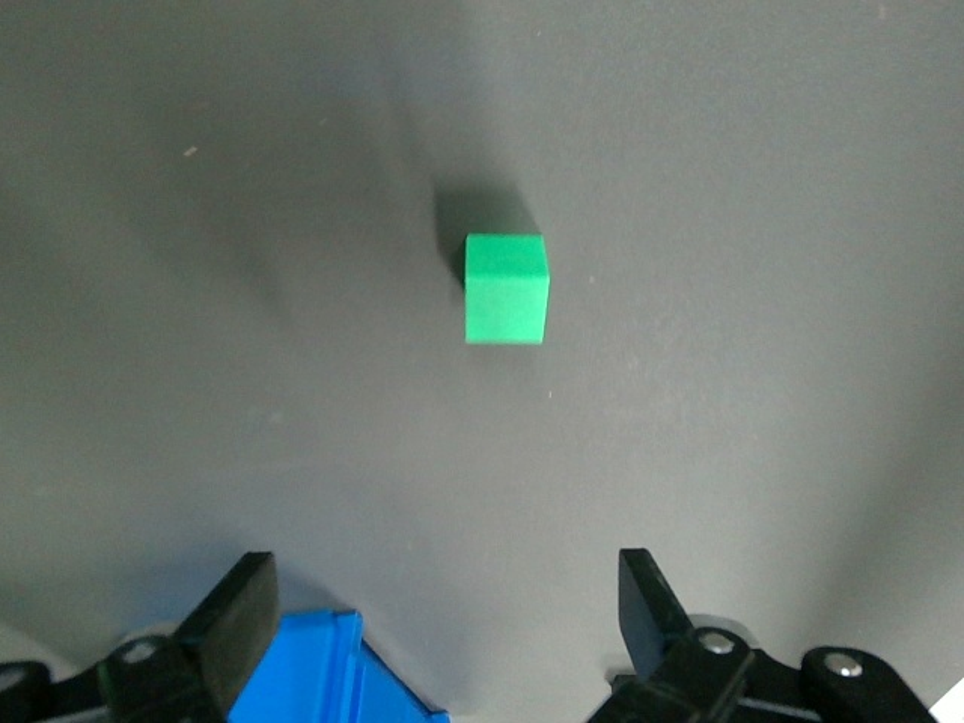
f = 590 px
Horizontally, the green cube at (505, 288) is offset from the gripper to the right.
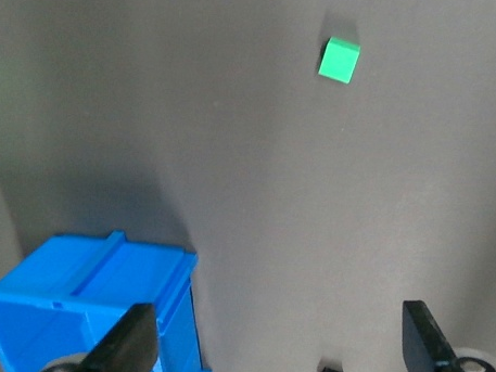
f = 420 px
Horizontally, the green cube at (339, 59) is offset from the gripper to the right.
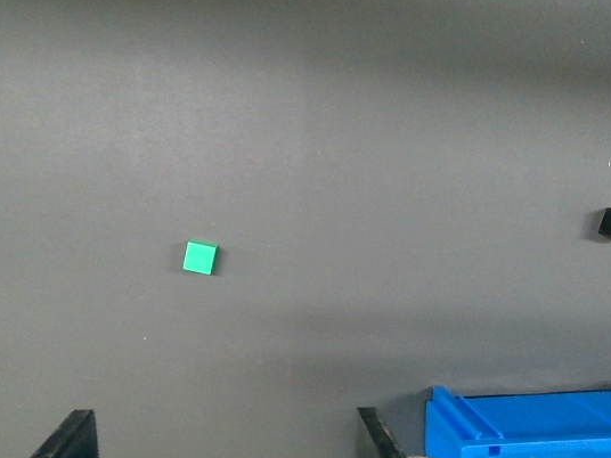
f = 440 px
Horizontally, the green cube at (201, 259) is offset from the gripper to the left.
